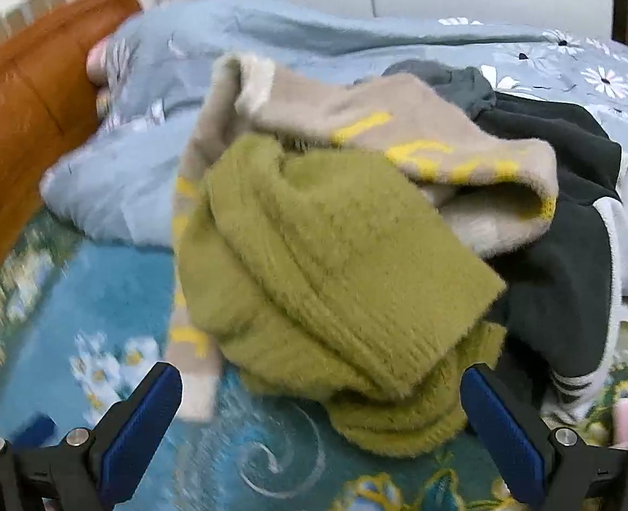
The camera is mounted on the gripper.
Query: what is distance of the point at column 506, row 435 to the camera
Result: About 0.072 meters
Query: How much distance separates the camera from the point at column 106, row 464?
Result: About 0.058 meters
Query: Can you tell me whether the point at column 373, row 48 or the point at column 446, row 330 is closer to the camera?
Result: The point at column 446, row 330
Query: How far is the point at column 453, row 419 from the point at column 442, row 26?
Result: About 0.923 meters
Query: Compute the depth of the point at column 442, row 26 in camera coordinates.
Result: About 0.694 meters
